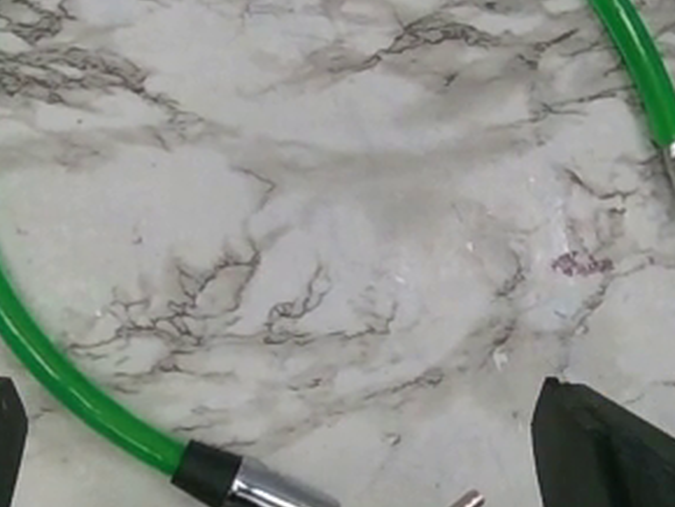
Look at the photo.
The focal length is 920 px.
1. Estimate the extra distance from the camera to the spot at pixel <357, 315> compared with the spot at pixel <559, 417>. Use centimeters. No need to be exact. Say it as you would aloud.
Twenty-one centimetres.
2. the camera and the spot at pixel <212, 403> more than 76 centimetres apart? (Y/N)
N.
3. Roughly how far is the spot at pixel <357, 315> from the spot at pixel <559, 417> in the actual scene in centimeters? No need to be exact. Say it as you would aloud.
Twenty-one centimetres.
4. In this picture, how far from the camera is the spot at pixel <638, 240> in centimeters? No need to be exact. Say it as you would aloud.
Thirty-seven centimetres.
